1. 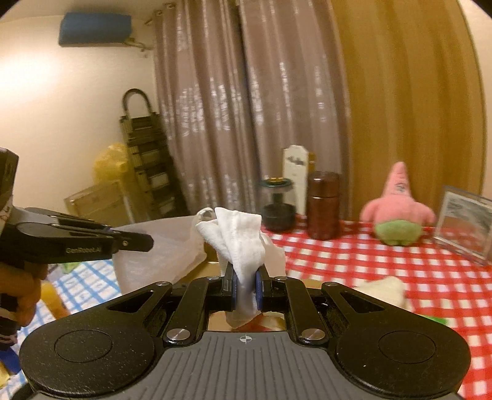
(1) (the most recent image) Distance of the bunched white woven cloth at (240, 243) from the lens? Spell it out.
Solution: thirteen centimetres
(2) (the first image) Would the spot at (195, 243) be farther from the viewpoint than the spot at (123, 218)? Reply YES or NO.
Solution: NO
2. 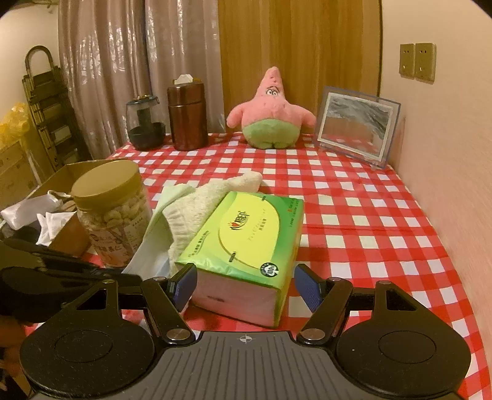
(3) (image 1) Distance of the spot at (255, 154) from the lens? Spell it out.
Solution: one hundred eighty-two centimetres
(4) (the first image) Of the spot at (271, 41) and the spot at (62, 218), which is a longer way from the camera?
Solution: the spot at (271, 41)
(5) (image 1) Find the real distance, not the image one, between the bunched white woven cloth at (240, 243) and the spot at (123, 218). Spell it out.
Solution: one hundred seventy-two centimetres
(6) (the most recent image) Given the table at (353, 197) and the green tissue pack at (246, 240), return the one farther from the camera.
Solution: the table
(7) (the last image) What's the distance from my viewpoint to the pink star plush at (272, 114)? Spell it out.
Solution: fifty-five centimetres
